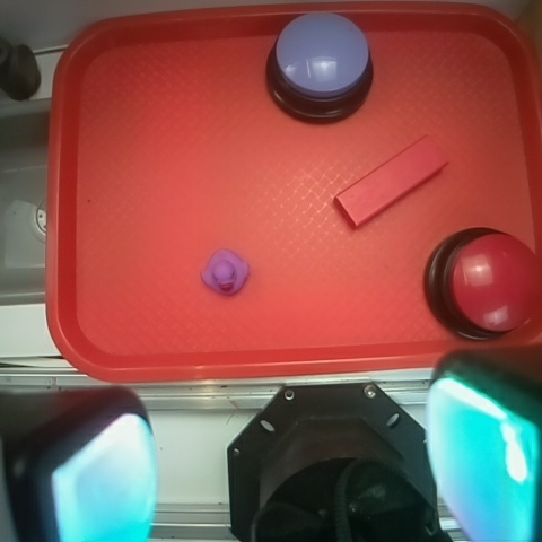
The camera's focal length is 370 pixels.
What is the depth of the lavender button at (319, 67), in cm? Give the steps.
True size ≈ 8.6 cm
Edges: (267, 67), (372, 67)
Size in pixels = 372 - 267 = 105 px
Distance = focal length · true size / size in pixels = 370 · 8.6 / 105 = 30.3 cm
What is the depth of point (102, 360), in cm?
28.4
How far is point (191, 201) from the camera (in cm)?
30.5
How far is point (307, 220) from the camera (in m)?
0.303
